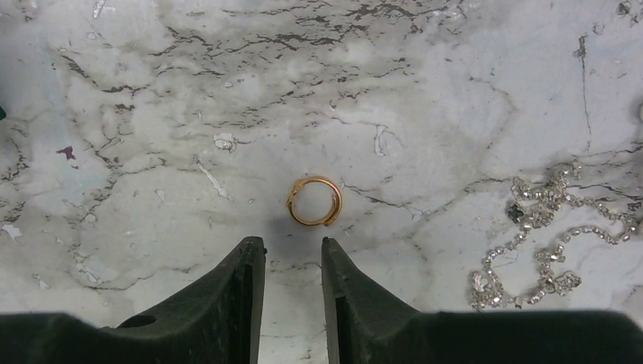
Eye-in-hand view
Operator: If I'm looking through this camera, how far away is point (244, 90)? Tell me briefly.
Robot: The depth is 14.2 cm.
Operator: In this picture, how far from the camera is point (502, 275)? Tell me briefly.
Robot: Its depth is about 17.5 cm.
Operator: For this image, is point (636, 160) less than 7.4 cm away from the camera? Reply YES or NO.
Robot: NO
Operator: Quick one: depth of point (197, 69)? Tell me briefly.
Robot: Roughly 13.9 cm from the viewpoint.
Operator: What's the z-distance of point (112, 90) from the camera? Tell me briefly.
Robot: That's 14.0 cm.
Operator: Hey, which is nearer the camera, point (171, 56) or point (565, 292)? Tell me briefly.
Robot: Point (171, 56) is closer to the camera.
